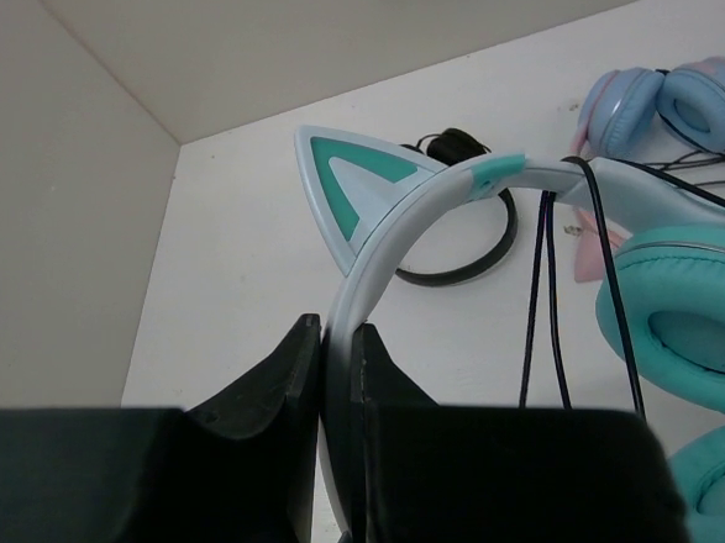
> What's the distance to the surface at (487, 311) from the camera position?
0.472 meters.
> What's the distance to the surface at (352, 156) from the camera position?
0.159 meters.
> What's the distance to the surface at (259, 184) from the camera position?
0.677 meters.
> What's the distance to the surface at (460, 22) from the camera position?
0.613 meters.
> What's the distance to the surface at (528, 265) from the camera position?
0.479 meters.
> What's the distance to the surface at (718, 304) from the camera position?
0.163 meters.
> Depth reading at the surface at (321, 67)?
0.667 meters.
